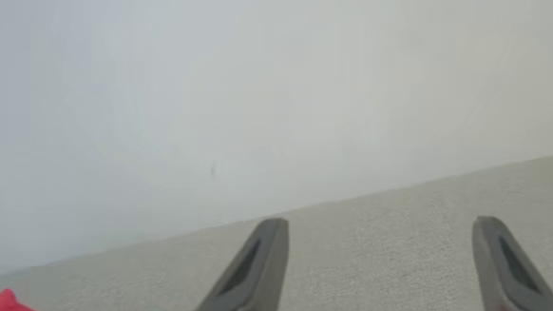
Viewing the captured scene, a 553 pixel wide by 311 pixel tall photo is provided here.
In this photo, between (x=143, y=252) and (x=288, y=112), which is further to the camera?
(x=288, y=112)

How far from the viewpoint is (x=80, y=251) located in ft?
2.15

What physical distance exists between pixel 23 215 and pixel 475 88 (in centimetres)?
57.0

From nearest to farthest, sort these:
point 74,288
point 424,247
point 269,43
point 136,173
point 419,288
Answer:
1. point 419,288
2. point 424,247
3. point 74,288
4. point 269,43
5. point 136,173

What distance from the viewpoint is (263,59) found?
0.55 m

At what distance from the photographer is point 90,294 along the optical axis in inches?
15.47

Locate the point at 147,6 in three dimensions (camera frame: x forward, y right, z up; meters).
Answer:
(0.540, -0.129, 0.155)

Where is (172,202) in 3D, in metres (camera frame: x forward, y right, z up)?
(0.623, -0.124, -0.059)

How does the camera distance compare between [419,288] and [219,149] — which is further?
[219,149]

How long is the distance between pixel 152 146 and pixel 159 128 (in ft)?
0.08

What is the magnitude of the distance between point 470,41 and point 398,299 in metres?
0.36

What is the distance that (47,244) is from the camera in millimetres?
655

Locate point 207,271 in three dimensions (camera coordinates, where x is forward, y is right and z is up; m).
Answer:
(0.378, -0.051, -0.090)

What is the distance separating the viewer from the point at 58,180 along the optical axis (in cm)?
62.1

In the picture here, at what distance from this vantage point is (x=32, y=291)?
1.393ft

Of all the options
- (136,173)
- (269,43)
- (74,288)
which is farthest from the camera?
(136,173)

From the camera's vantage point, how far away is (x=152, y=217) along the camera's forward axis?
633 millimetres

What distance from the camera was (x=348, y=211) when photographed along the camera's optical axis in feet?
1.37

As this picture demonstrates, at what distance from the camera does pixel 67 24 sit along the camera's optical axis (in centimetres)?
55.4

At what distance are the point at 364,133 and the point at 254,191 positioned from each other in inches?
6.18

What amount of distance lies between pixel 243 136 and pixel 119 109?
0.14 metres

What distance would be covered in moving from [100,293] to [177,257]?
6.1 centimetres
